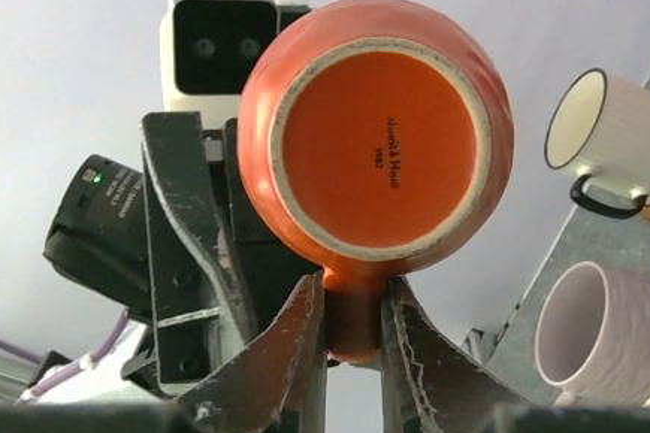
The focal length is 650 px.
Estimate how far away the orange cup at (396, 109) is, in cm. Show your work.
Actual size ≈ 4.9 cm
Opposite edges: (286, 244), (461, 30)
Size in the image = sqrt((461 - 286)^2 + (244 - 30)^2) = 276 px
Distance = focal length * actual size / size in the image = 650 * 4.9 / 276 = 11.5 cm
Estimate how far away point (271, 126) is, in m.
0.107
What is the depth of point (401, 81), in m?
0.107
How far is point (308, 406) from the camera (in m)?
0.085
